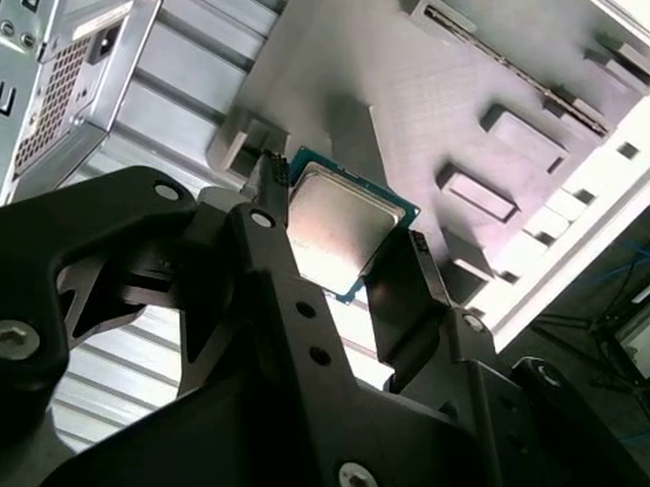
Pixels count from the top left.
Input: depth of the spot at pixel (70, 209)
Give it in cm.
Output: 9.0
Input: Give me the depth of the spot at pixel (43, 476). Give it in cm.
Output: 6.1
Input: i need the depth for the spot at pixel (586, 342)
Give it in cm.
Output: 147.7
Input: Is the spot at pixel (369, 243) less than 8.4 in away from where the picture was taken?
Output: Yes.
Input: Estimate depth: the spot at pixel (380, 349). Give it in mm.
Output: 147
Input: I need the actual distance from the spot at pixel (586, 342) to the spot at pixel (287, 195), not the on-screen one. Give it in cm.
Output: 153.8
